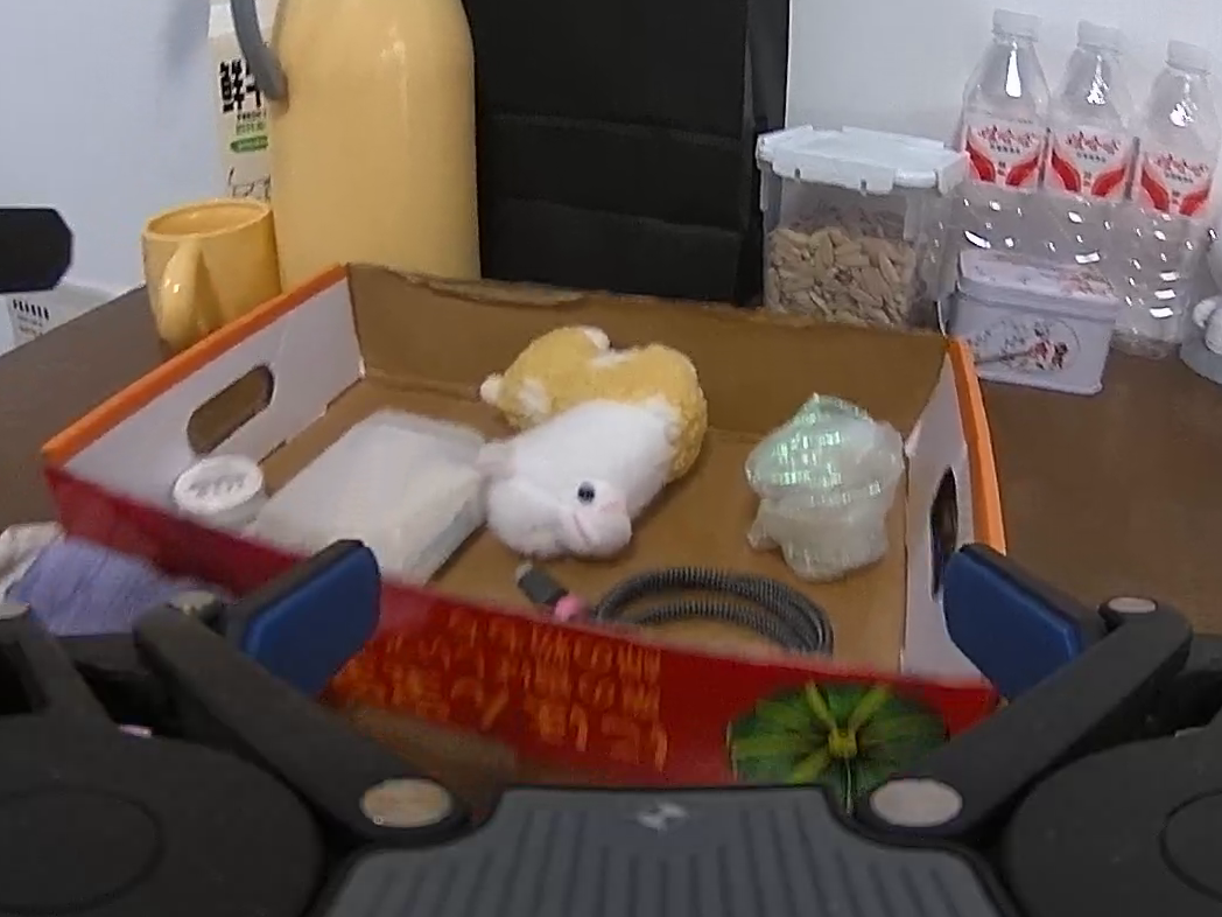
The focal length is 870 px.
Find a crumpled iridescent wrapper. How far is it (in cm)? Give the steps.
Pixel: (823, 482)
Edges: (746, 472), (896, 504)
Apparent size = √((896 − 746)² + (504 − 472)²) = 153 px
Real size ≈ 6.0 cm
Depth = focal length × real size / apparent size = 870 × 6.0 / 153 = 34.1 cm
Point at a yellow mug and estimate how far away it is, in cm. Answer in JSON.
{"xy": [209, 266], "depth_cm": 49.3}
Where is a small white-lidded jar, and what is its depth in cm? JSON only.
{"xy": [219, 488], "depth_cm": 32.5}
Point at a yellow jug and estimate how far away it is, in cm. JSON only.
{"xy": [372, 85], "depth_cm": 47.3}
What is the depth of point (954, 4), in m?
0.563
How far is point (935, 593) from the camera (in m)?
0.287
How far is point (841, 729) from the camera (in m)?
0.205
